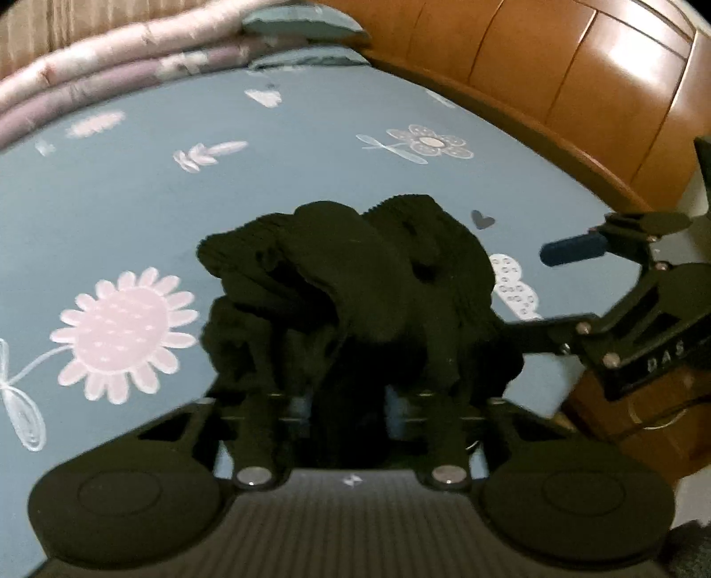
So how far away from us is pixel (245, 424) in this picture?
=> 8 cm.
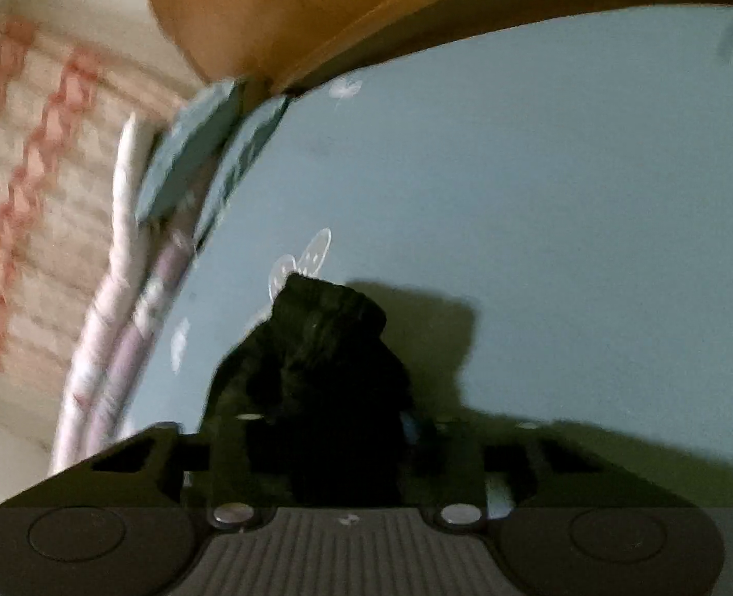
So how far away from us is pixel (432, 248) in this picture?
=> 20 cm.
